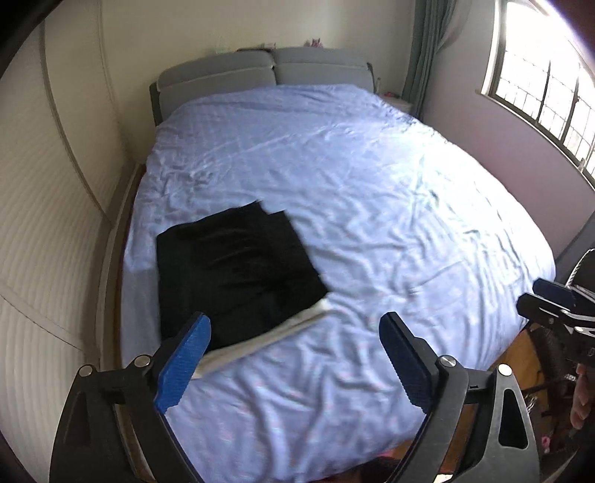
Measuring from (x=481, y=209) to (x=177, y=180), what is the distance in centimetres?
116.1

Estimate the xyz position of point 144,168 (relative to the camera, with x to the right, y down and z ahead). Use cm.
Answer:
(-141.6, -80.0, 172.5)

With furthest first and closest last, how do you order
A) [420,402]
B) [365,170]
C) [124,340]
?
[365,170] > [124,340] > [420,402]

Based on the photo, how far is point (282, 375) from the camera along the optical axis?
1.211ft

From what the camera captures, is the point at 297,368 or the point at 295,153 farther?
the point at 295,153

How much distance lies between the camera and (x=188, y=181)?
70.8 centimetres

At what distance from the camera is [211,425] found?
0.999ft

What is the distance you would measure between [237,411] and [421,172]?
37.84 inches

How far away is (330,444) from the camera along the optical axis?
293 millimetres

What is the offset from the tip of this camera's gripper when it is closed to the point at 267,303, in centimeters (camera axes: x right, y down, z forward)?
(-4.3, 4.8, 23.3)

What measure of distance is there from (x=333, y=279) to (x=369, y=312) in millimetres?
103

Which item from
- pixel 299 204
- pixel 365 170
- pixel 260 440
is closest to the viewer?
pixel 260 440

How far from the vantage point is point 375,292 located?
46.5cm

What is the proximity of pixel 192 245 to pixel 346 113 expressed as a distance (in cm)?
117.7

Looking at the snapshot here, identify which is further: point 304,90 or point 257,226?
point 304,90

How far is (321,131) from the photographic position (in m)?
0.933

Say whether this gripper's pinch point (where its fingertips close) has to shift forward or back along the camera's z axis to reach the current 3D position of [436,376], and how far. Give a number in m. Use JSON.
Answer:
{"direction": "back", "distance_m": 0.070}

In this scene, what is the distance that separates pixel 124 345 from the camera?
0.390 m

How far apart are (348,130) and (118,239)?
1.507m

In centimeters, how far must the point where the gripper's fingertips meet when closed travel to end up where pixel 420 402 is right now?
8.6

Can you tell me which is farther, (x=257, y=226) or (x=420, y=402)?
(x=257, y=226)

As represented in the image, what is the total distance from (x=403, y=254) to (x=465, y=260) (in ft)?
0.696

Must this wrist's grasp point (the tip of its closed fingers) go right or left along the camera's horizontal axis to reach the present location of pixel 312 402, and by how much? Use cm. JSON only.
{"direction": "right", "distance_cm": 3.2}

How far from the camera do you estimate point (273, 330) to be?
1.281 ft

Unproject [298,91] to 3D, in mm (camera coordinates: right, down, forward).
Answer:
(29, -1087, 1270)

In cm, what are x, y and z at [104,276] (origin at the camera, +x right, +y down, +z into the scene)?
(-105.7, 13.6, 95.0)

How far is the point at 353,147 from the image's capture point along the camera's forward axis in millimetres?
844
